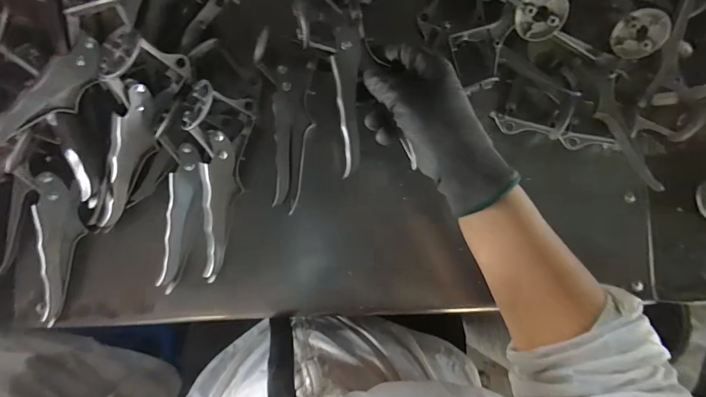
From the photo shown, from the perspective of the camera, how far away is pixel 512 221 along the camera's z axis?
27.3 cm

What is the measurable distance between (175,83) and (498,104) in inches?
12.69

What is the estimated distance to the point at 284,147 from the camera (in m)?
0.337

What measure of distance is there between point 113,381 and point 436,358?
850 millimetres

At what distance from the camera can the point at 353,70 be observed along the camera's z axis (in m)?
0.309

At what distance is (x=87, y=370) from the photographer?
829 millimetres

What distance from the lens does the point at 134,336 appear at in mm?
1007

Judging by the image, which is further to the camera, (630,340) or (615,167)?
(615,167)

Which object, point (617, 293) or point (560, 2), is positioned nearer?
point (617, 293)

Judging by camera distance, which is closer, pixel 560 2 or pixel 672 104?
pixel 560 2

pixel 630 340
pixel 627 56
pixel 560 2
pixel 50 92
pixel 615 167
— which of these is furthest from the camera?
pixel 615 167

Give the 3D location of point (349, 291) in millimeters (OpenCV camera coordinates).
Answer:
(-5, 112, 435)

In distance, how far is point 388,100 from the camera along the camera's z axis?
29.0 centimetres

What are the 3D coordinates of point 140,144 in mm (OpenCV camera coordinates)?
(-186, -48, 310)

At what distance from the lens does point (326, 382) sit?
11.28 inches

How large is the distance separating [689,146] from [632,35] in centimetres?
14.7

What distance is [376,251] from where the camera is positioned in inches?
17.28

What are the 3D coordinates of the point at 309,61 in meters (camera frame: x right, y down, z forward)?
(-0.043, -0.133, 0.349)

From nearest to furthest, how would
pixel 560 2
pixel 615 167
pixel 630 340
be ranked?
1. pixel 630 340
2. pixel 560 2
3. pixel 615 167

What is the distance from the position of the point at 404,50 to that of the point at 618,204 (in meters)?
0.297

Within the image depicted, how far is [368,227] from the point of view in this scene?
0.439m

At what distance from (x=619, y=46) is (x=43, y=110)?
521 millimetres

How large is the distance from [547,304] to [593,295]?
0.032m
